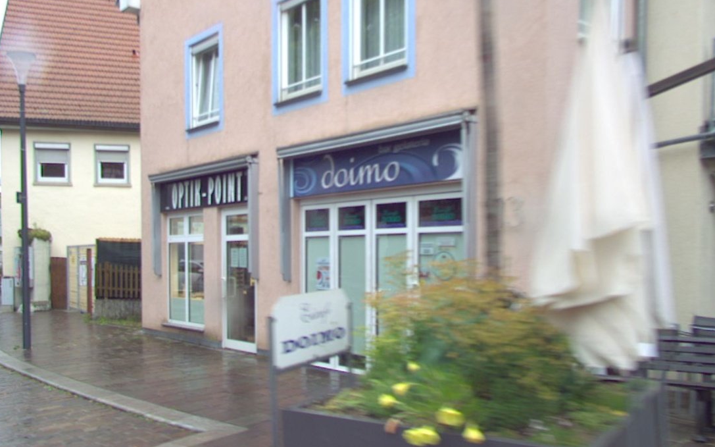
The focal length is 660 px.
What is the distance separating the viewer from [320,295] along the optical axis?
9146mm

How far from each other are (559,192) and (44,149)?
18.2 m

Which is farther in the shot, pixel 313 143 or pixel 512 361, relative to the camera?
pixel 313 143

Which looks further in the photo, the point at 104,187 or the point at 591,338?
the point at 104,187

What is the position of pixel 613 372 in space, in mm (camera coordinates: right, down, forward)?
(1098, 627, 2929)

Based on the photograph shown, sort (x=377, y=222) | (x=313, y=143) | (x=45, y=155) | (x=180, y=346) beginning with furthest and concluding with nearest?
(x=45, y=155), (x=180, y=346), (x=313, y=143), (x=377, y=222)

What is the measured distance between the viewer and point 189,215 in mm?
11288

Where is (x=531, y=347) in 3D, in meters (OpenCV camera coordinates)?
(0.69, 0.49, 2.71)

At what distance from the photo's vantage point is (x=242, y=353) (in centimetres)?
1040

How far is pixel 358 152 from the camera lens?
8111 mm

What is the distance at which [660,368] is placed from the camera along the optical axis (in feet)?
7.87

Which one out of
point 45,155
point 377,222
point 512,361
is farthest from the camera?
point 45,155

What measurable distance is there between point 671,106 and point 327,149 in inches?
164

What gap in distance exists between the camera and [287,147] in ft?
31.2

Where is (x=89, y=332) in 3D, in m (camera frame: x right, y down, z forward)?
(-6.48, 2.54, 15.21)

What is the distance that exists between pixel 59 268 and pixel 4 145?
4288 mm

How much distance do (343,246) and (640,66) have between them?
645cm

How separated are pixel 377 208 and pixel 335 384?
93.4 inches

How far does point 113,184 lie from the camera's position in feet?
82.5

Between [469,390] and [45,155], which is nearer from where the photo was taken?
[469,390]

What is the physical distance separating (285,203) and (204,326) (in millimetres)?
3294

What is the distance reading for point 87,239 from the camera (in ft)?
67.3

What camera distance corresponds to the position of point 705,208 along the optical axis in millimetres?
7540
